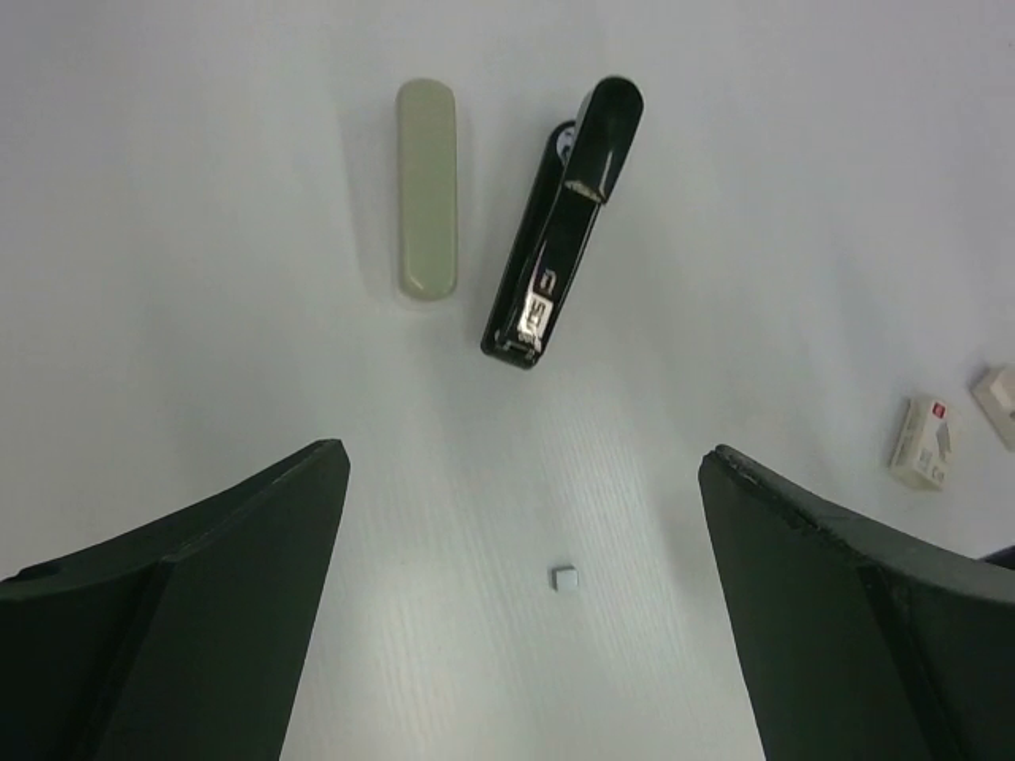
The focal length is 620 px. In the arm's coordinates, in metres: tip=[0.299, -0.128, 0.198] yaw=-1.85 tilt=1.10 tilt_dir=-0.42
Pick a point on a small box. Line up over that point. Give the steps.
Small box: at (922, 460)
Where the gripper would land: (428, 487)
Gap right in the image ~ 0.305 m
Gap up in the image ~ 0.020 m
Image right, in the arm's axes = (cos(yaw), sin(yaw)) = (cos(-1.85), sin(-1.85)) = (-0.276, -0.961)
Image up, in the arm's axes = (-sin(yaw), cos(yaw)) = (0.961, -0.276)
Move = gap right * image right + gap up * image up = 0.305 * (-0.276, -0.961) + 0.020 * (0.961, -0.276) = (-0.065, -0.299) m
Target = tip + move = (0.299, -0.128) + (-0.065, -0.299) = (0.234, -0.427) m
Distance to move = sqrt((-0.065)**2 + (-0.299)**2) = 0.306 m
Lined up already (within 0.02 m)? 0.306 >= 0.02, so no
